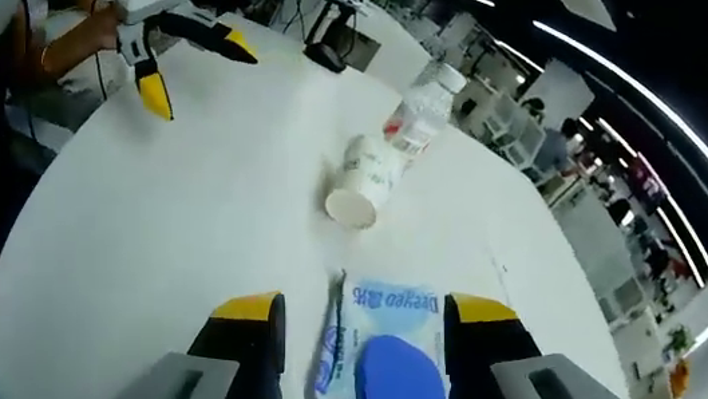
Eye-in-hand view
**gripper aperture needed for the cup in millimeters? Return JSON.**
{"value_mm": 55}

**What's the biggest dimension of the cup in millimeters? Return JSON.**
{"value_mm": 102}

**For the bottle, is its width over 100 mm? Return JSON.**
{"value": false}

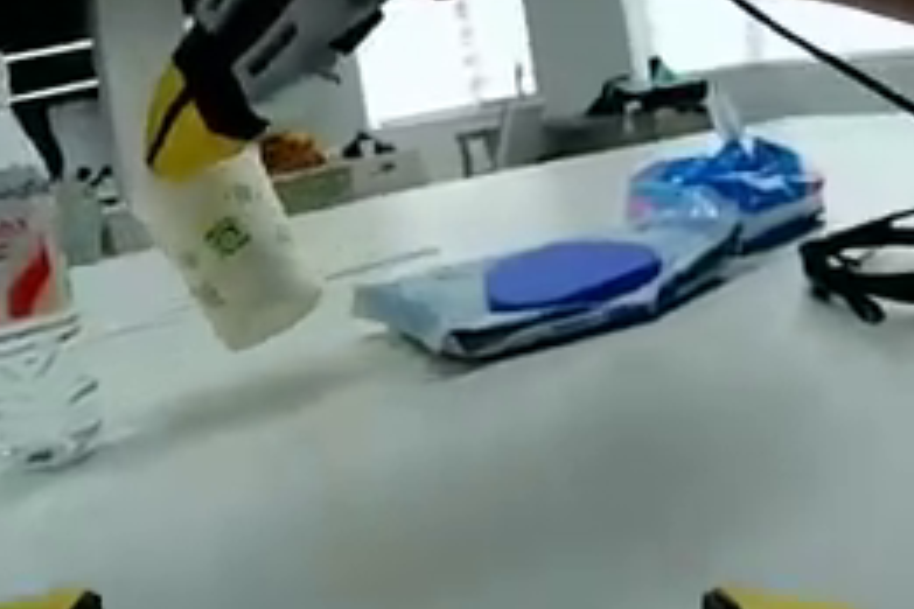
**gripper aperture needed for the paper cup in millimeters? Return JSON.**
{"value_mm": 58}

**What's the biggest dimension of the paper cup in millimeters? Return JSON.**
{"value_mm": 84}

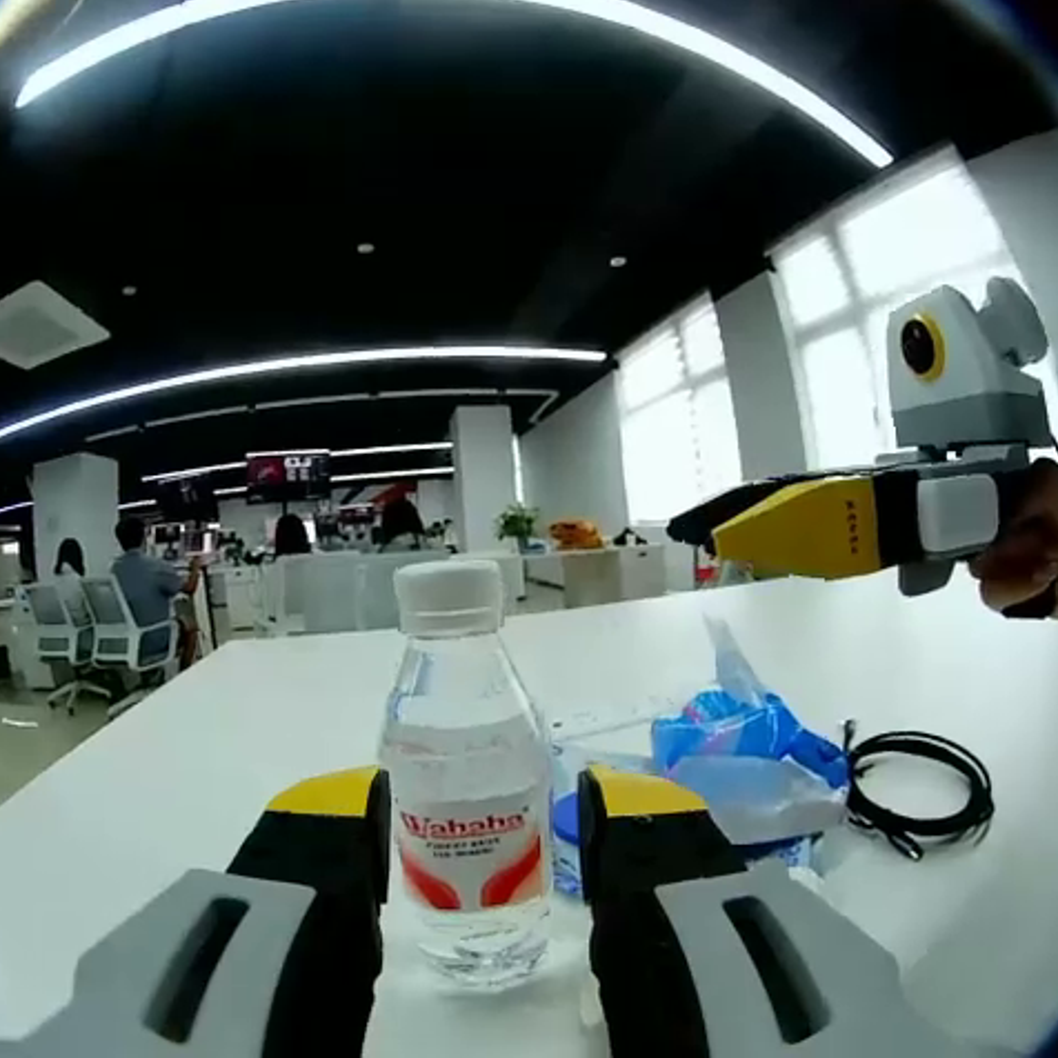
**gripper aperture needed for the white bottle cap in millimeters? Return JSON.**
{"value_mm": 21}

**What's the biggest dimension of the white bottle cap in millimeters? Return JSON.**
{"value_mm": 31}

